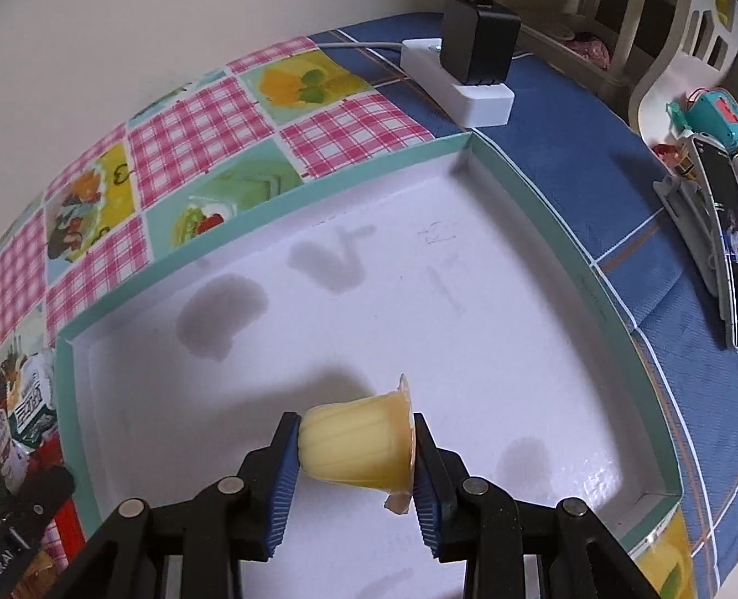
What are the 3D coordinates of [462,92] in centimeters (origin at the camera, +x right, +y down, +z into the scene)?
(7.0, -15.3, 21.0)

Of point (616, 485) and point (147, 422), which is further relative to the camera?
point (147, 422)

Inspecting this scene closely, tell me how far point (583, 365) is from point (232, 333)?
18.8cm

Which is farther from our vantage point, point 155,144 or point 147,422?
point 155,144

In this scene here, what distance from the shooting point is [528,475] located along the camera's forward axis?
0.133 metres

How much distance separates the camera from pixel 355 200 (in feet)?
0.623

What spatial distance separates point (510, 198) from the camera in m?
0.183

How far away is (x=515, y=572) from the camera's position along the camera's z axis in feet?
0.145

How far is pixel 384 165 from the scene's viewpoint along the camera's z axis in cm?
18.0

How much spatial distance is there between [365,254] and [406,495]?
0.125 meters

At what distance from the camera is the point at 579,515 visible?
58 millimetres

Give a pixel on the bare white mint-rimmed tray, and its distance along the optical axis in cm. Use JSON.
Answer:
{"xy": [254, 214], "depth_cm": 17.0}

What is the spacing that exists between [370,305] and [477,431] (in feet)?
0.266

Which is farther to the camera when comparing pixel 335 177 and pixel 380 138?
pixel 380 138

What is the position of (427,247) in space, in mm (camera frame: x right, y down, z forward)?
(32, -29, 184)

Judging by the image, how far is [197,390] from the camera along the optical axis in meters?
0.160

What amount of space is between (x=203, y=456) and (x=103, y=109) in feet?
1.225

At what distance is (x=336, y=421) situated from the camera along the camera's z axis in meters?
0.101
